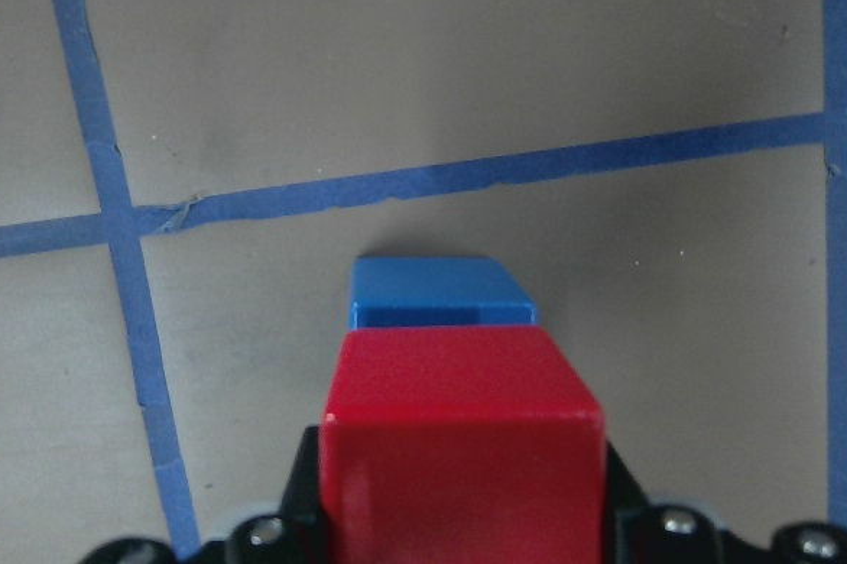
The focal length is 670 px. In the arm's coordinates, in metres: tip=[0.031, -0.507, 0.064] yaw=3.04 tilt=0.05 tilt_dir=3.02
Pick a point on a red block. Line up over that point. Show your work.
Red block: at (463, 444)
Going straight down, the gripper lands at: (449, 459)
Gap right in the picture ~ -0.002 m
Gap up in the picture ~ 0.021 m
Picture right, in the arm's axes = (cos(yaw), sin(yaw)) = (cos(3.04), sin(3.04)) = (-0.995, 0.101)
Picture up, in the arm's axes = (-sin(yaw), cos(yaw)) = (-0.101, -0.995)
Move = gap right * picture right + gap up * picture up = -0.002 * (-0.995, 0.101) + 0.021 * (-0.101, -0.995) = (0.000, -0.021) m
New position = tip + move = (0.031, -0.507) + (0.000, -0.021) = (0.031, -0.528) m
Length of the move = sqrt(0.000**2 + (-0.021)**2) = 0.021 m
Lined up before the move (within 0.02 m)? 0.021 >= 0.02, so no
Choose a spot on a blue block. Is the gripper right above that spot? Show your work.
Blue block: at (399, 292)
Going straight down, the gripper lands at: (449, 459)
Gap right in the picture ~ -0.010 m
Gap up in the picture ~ 0.034 m
Picture right, in the arm's axes = (cos(yaw), sin(yaw)) = (cos(3.04), sin(3.04)) = (-0.995, 0.101)
Picture up, in the arm's axes = (-sin(yaw), cos(yaw)) = (-0.101, -0.995)
Move = gap right * picture right + gap up * picture up = -0.010 * (-0.995, 0.101) + 0.034 * (-0.101, -0.995) = (0.007, -0.035) m
New position = tip + move = (0.031, -0.507) + (0.007, -0.035) = (0.038, -0.542) m
Length of the move = sqrt(0.007**2 + (-0.035)**2) = 0.036 m
Lined up (within 0.02 m)? 0.036 >= 0.02, so no
